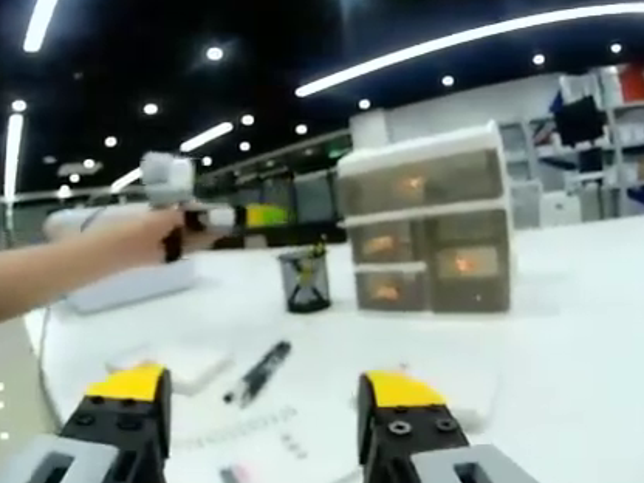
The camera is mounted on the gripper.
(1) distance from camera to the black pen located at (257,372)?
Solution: Depth: 32.1 cm.
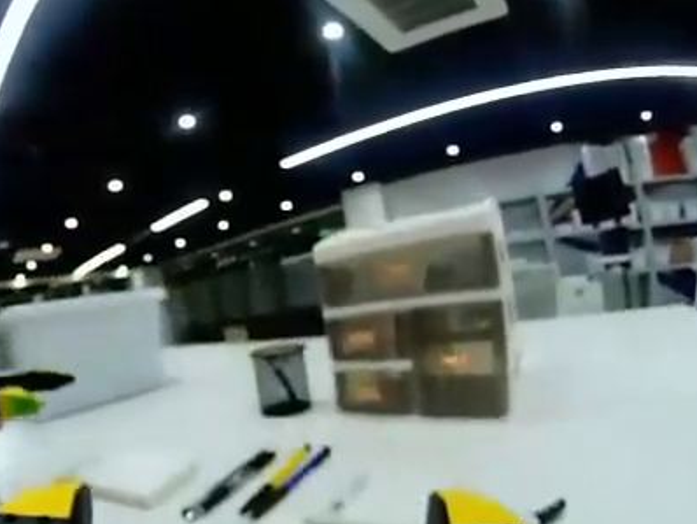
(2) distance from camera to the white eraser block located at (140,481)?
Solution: Depth: 26.3 cm.
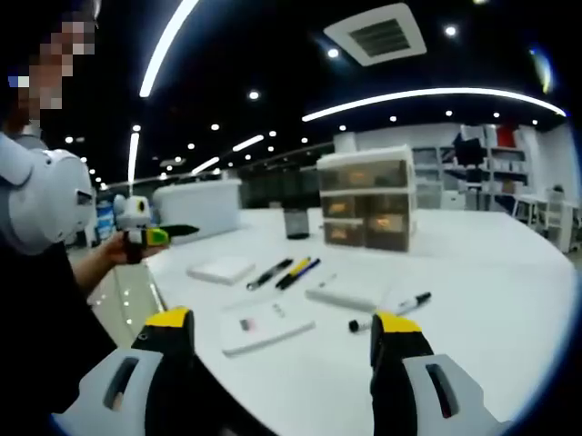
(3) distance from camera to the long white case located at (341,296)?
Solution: Depth: 24.3 cm.
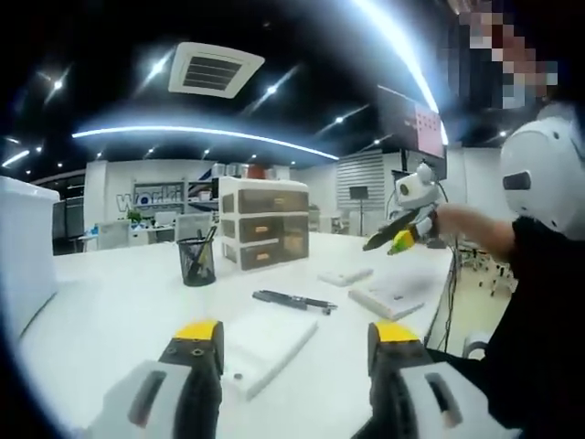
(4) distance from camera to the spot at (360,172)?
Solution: Depth: 516.4 cm.
